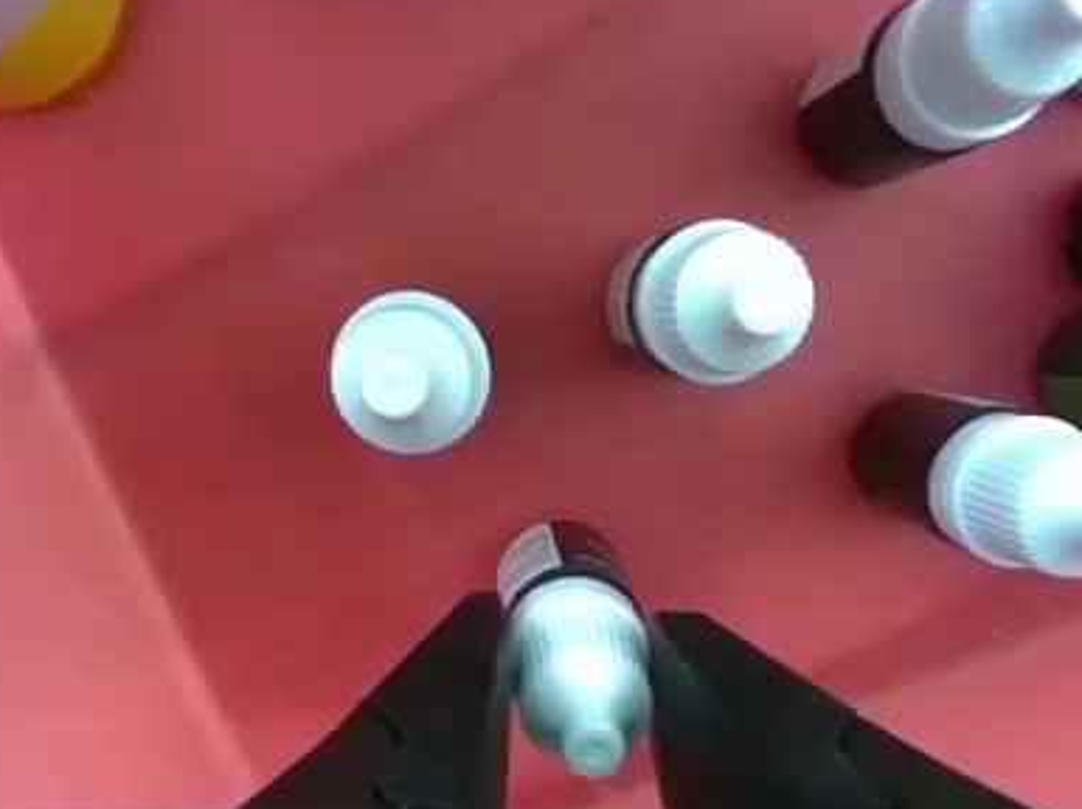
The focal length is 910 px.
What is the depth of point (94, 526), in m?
0.13
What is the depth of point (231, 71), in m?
0.12
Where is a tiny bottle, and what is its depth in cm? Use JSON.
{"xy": [712, 290], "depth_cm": 8.9}
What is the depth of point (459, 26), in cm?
12.5
